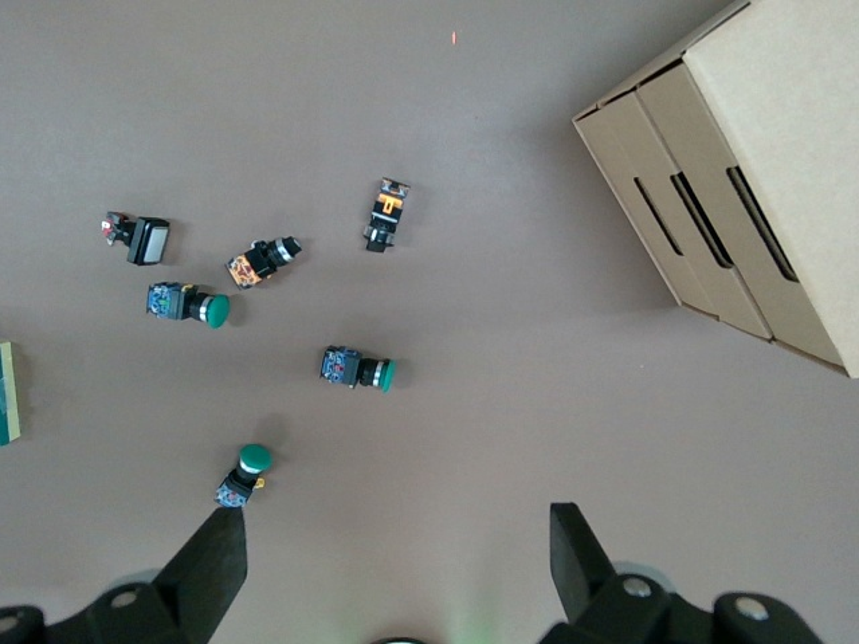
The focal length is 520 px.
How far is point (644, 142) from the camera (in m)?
0.42
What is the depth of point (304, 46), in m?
0.53
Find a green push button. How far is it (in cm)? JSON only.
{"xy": [246, 474], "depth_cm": 60.3}
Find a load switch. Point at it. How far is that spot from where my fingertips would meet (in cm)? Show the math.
Where the fingertips would meet: pixel (398, 513), depth ~ 16.4 cm
Load switch: pixel (7, 392), depth ~ 59.7 cm
Ahead = object depth - fingertip depth = 59.7 - 16.4 = 43.3 cm
Right of the fingertips ~ -48.3 cm
Down from the fingertips ~ 2.0 cm
Total distance = sqrt(ahead**2 + right**2 + down**2) = sqrt(43.3**2 + (-48.3)**2 + 2.0**2) = 64.9 cm
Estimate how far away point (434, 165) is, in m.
0.55
